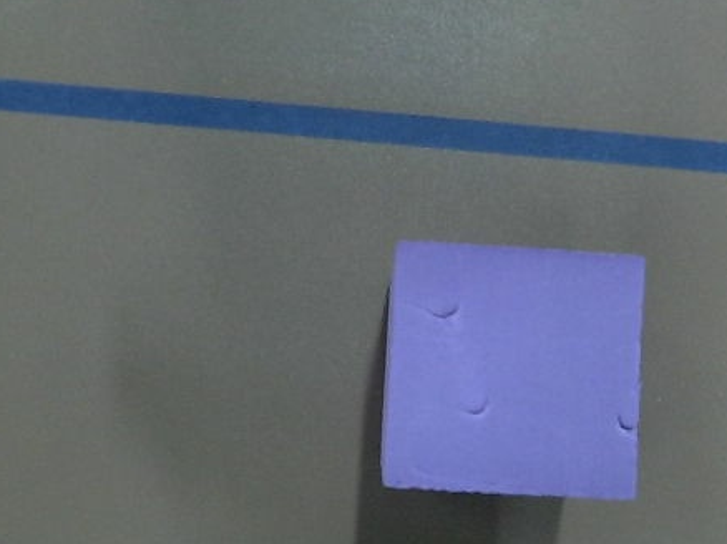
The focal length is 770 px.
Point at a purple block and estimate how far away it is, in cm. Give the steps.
Location: (510, 390)
Endpoints: (388, 363), (638, 377)
Span in the image = sqrt((638 - 388)**2 + (377 - 363)**2) = 250 px
Physical span ~ 6.1 cm
Depth = focal length * physical span / span in the image = 770 * 6.1 / 250 = 18.8 cm
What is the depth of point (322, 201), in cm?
24.5
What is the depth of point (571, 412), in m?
0.184
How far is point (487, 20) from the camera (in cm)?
24.6
